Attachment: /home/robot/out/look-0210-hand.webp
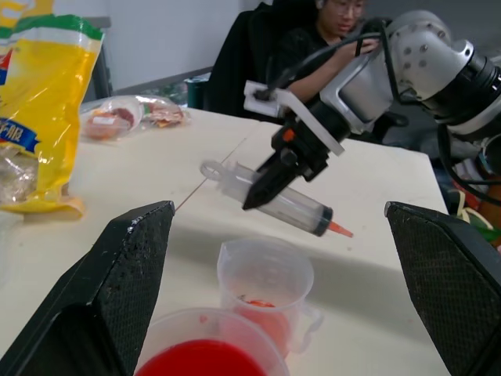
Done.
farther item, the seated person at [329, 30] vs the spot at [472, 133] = The seated person at [329, 30].
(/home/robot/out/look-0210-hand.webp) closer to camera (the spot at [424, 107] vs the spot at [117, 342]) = The spot at [117, 342].
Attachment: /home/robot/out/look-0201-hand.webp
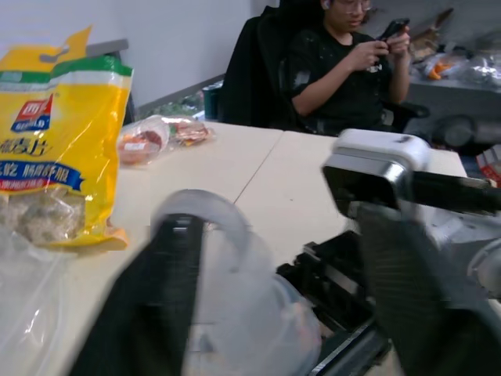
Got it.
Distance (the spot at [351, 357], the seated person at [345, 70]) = 39.2 inches.
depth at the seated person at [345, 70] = 38.2 inches.
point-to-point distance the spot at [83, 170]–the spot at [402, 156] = 15.2 inches.
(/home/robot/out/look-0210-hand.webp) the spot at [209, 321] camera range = 7.2 inches.
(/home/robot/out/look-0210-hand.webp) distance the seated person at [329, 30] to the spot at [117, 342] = 46.3 inches.
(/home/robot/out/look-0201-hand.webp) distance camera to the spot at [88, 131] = 16.0 inches.
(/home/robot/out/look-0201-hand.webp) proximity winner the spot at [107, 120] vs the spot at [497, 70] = The spot at [107, 120].
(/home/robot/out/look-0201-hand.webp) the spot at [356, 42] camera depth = 41.1 inches.
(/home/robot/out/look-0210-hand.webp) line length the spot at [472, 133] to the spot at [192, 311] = 10.9 inches.
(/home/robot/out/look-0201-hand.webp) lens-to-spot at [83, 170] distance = 15.8 inches.
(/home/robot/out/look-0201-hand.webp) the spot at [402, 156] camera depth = 5.3 inches.
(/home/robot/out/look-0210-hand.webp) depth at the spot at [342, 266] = 13.8 inches.
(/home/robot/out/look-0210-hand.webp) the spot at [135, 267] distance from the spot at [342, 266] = 12.5 inches.
